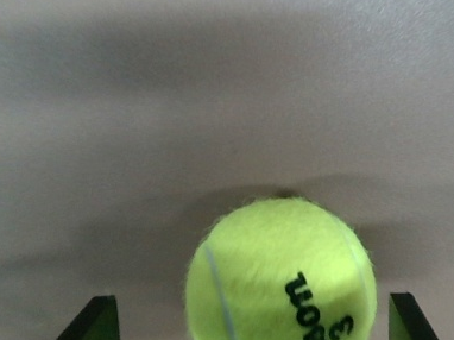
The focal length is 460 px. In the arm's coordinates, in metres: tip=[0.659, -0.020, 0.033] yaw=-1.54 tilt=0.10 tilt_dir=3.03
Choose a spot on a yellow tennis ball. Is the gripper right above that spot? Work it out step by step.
Yellow tennis ball: pixel (282, 296)
Spot straight below the gripper: (254, 304)
Offset right in the image ≈ 0.011 m
Offset up in the image ≈ 0.017 m
Image right, in the arm's axes = (cos(yaw), sin(yaw)) = (cos(-1.54), sin(-1.54)) = (0.031, -1.000)
Image up, in the arm's axes = (-sin(yaw), cos(yaw)) = (1.000, 0.031)
Move = offset right × image right + offset up × image up = 0.011 × (0.031, -1.000) + 0.017 × (1.000, 0.031) = (0.017, -0.010) m
Target = tip + move = (0.659, -0.020) + (0.017, -0.010) = (0.676, -0.030) m
Distance to move = √(0.017² + (-0.010)²) = 0.01972 m
Lined up (within 0.02 m)? 0.01972 < 0.02, so yes
